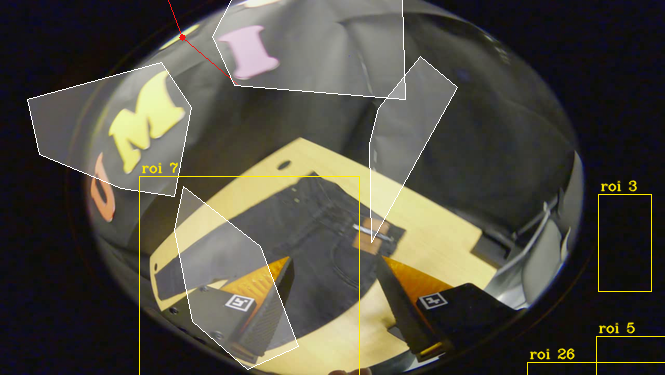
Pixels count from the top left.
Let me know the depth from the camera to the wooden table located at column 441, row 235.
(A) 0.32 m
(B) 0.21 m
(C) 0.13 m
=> B
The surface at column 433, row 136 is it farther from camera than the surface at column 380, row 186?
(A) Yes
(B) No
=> A
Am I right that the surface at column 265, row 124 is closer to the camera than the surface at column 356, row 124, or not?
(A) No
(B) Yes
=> B
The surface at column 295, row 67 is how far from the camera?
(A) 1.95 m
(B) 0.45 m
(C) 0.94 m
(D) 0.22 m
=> B
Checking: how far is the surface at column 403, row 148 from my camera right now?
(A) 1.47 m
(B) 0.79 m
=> B
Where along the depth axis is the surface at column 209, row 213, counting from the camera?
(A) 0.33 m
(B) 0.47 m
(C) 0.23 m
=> B
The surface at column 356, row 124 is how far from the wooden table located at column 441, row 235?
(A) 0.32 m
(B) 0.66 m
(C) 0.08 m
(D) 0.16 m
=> B
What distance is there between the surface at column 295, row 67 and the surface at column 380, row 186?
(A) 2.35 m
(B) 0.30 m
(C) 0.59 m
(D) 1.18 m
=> C
